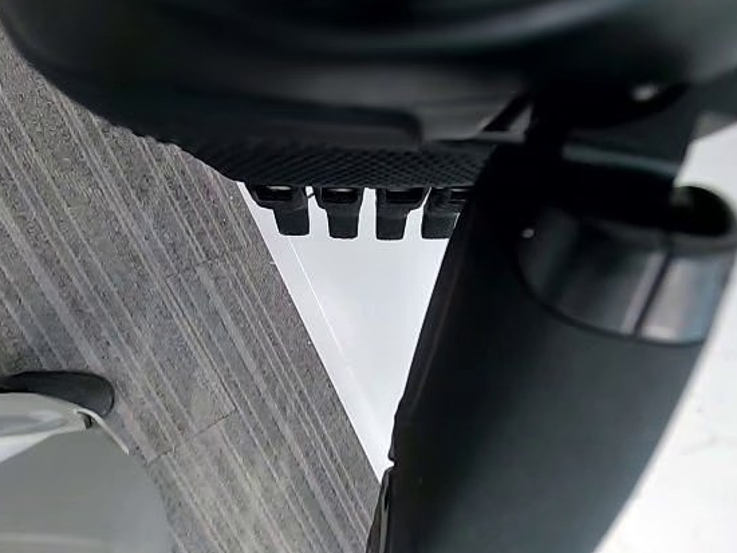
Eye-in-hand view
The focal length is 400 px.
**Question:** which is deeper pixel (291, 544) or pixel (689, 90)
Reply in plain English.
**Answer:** I'd go with pixel (291, 544).

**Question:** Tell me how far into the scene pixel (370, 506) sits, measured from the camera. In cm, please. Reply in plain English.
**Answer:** Its depth is about 66.7 centimeters.

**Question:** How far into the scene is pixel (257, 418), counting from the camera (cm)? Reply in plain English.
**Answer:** Roughly 58.6 centimeters.

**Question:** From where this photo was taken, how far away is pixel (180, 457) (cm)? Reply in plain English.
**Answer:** About 52.8 centimeters.

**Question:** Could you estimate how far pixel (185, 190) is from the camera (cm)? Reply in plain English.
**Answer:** About 56.3 centimeters from the camera.

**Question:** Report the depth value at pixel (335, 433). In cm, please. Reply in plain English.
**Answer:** Looks like 64.7 centimeters.

